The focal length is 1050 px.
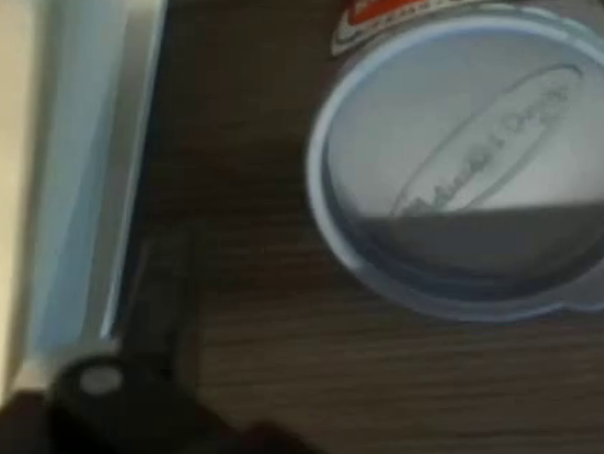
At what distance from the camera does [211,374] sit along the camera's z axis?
29.8 centimetres

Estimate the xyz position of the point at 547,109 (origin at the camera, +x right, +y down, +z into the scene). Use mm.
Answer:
(39, -19, 168)

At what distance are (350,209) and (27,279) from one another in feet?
0.183

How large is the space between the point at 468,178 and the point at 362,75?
26mm

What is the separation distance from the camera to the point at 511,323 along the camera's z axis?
277mm

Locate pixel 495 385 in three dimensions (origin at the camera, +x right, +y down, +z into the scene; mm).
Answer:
(52, 43, 288)

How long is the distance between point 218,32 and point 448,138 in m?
0.086

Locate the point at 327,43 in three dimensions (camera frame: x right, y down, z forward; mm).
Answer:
(6, -42, 239)

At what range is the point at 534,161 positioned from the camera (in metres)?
0.172

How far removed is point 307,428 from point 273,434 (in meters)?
0.213

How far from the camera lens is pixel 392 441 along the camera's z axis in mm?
304

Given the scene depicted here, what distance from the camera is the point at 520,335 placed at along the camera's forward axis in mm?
278

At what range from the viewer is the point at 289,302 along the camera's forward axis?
0.281 meters

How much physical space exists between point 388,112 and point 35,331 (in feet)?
0.217

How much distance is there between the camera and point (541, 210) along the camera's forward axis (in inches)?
6.94

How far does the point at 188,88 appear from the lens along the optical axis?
25.0cm

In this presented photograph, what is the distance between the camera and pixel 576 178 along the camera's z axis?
17.2cm
